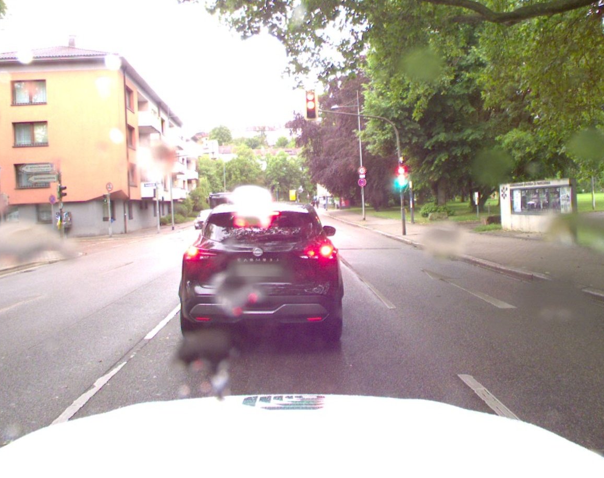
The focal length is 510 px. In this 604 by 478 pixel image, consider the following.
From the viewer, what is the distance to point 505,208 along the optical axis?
2089 centimetres

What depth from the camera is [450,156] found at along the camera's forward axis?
109ft

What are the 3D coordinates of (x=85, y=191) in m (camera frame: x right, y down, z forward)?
(-14.63, -3.13, 32.99)

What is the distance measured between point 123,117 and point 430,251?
83.4 feet

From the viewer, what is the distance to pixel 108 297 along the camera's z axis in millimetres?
9002

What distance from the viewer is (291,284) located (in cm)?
533

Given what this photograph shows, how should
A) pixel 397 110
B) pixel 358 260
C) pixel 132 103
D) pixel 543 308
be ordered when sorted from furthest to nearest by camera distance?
pixel 132 103 → pixel 397 110 → pixel 358 260 → pixel 543 308

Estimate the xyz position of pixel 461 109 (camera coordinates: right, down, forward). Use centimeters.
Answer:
(1008, -816, 3234)

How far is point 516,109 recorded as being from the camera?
1118 inches

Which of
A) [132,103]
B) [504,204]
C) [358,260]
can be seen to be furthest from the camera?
[132,103]

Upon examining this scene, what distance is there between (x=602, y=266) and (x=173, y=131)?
1950 inches

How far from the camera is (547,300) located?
26.4 feet

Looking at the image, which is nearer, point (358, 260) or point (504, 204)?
point (358, 260)

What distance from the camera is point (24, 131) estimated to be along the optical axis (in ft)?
108

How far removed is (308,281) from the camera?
5.31 metres

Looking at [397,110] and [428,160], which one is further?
[428,160]

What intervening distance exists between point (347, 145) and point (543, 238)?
3423 centimetres

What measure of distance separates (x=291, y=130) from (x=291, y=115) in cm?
360

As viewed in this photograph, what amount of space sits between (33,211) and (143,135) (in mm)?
12591

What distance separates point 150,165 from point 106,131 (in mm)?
10041

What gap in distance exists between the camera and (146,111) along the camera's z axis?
3838 cm

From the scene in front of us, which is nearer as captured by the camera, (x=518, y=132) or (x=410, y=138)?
(x=518, y=132)

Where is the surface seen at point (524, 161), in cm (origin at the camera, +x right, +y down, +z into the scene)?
(1339, -469, 3117)
